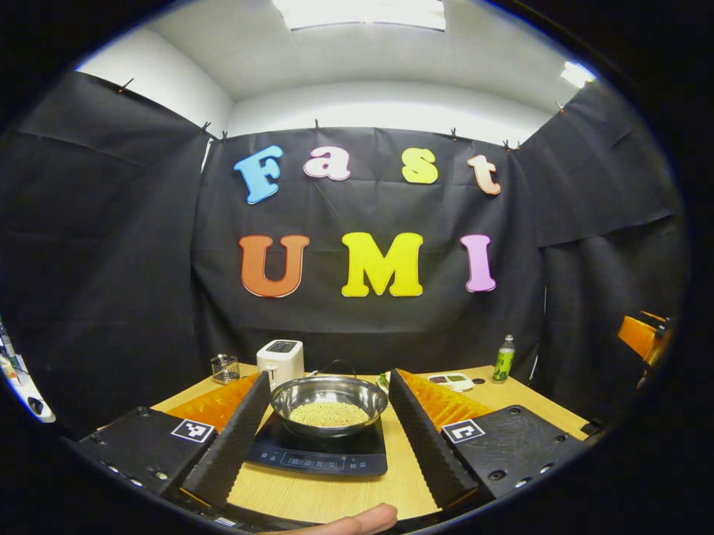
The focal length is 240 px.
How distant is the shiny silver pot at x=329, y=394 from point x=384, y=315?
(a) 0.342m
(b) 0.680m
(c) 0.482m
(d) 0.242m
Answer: (c) 0.482m
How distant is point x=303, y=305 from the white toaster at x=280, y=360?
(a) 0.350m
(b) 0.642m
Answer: (a) 0.350m
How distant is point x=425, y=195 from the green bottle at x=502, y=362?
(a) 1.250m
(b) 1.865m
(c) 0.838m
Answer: (c) 0.838m
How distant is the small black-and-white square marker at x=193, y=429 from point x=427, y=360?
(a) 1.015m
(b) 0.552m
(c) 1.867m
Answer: (a) 1.015m
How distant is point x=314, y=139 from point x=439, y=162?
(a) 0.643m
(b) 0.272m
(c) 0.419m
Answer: (a) 0.643m
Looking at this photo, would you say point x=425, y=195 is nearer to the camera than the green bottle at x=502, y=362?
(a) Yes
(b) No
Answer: (b) No
